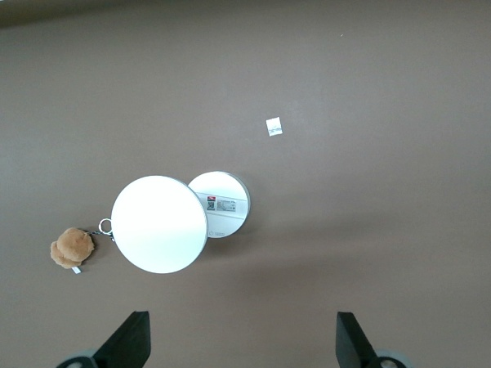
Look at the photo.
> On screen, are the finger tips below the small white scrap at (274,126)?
Yes.
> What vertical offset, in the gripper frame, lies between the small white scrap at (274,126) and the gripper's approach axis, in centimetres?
Up by 15.8 centimeters.
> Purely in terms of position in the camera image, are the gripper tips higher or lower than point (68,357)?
Higher.
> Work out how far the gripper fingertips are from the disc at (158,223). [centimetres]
23.7 centimeters.
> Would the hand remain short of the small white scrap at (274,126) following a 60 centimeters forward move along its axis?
No.
